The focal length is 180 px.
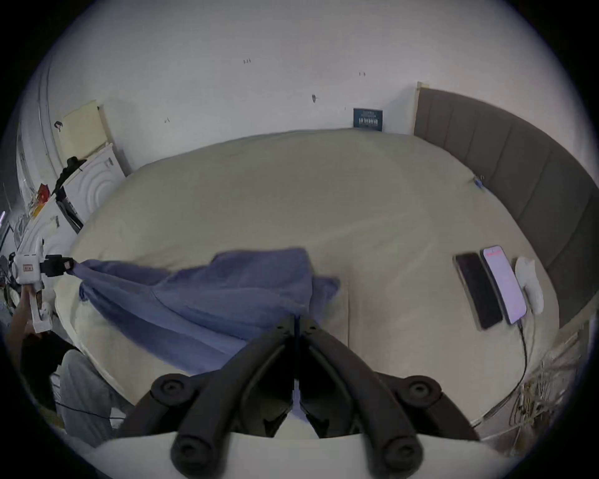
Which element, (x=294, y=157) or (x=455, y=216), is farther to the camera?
(x=294, y=157)

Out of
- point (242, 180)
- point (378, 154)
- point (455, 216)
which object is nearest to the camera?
point (455, 216)

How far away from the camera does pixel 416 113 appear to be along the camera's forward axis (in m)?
0.676

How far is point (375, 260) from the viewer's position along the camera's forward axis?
0.838 feet

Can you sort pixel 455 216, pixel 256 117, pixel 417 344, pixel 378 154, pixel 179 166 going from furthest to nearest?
pixel 256 117
pixel 179 166
pixel 378 154
pixel 455 216
pixel 417 344

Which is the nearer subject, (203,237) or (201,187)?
(203,237)

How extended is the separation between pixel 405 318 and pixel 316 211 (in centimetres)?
24.2

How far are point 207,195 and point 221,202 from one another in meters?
0.080

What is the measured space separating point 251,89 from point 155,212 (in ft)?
2.730

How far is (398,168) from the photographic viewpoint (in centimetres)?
43.8

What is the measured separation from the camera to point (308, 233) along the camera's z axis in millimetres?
305

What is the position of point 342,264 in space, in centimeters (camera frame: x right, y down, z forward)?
(6.4, 3.6, 25.7)

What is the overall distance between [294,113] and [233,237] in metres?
0.891

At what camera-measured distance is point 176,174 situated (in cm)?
62.7

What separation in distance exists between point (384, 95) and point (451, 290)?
1059 mm

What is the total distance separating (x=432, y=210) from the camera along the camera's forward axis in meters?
0.311

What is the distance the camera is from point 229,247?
0.297 meters

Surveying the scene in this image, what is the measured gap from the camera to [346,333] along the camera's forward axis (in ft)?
0.626

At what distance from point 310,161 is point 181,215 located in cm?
40.1

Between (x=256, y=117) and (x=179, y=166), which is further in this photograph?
(x=256, y=117)

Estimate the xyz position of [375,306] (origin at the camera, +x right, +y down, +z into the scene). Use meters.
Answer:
(0.100, 0.087, 0.209)

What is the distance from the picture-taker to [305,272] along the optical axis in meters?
0.234

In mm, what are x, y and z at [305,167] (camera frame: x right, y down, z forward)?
(17, -209, 482)
